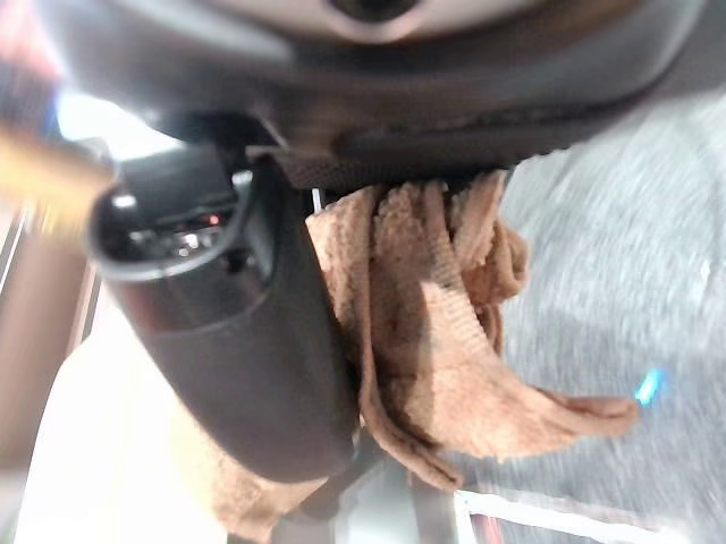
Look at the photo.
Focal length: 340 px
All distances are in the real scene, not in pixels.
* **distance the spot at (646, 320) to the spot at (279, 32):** 499 mm
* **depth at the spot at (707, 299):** 365 mm
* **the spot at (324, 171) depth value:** 73 mm
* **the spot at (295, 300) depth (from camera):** 65 mm
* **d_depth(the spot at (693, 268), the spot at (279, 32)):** 342 mm
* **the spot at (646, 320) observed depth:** 396 mm
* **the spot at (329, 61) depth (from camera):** 45 mm
